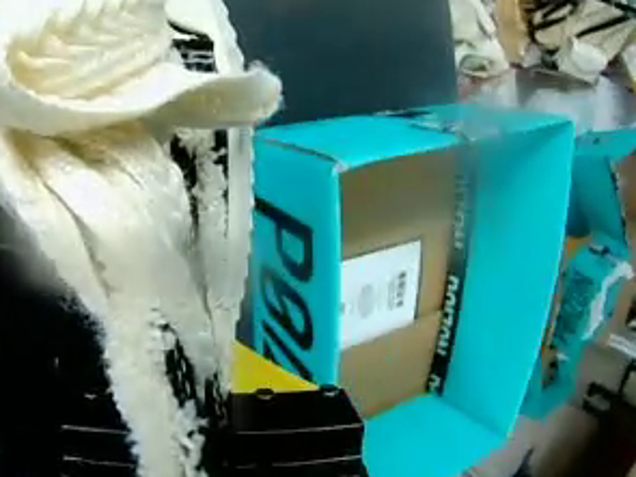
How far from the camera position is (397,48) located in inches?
17.55

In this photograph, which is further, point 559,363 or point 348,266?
point 559,363

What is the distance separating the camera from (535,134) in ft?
1.411

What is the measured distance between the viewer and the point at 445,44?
0.477 m

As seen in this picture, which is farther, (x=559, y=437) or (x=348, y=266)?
(x=559, y=437)

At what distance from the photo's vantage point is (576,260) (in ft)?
4.230

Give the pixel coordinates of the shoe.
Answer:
(18, 212)

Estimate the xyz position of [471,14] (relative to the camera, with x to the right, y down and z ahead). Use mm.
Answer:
(582, -759, 1418)

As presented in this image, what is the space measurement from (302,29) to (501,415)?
1.674ft

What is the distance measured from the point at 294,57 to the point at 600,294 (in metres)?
1.273

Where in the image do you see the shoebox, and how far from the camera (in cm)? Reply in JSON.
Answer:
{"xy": [408, 275], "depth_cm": 54.2}

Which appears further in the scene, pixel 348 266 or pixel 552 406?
pixel 552 406

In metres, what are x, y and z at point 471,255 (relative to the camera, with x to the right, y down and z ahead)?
(0.188, 0.024, 0.536)

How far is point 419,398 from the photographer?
62.6 cm

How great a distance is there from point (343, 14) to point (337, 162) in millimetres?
222

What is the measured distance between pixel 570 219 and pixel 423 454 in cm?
132.2

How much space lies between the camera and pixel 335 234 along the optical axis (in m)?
0.277

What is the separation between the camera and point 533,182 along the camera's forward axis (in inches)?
17.59

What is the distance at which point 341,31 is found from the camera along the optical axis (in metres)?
0.408
